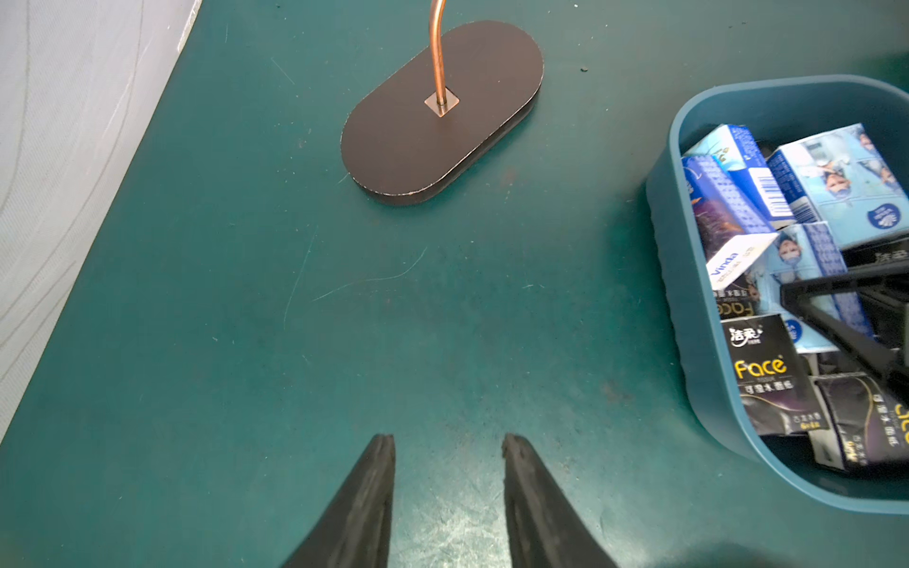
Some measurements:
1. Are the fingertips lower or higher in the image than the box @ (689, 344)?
lower
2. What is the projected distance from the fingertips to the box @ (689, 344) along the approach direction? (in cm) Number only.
10.7
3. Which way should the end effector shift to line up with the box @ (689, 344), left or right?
right
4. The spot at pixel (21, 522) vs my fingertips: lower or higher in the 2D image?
lower
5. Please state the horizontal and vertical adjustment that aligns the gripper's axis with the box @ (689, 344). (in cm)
right: 15.9, down: 4.5
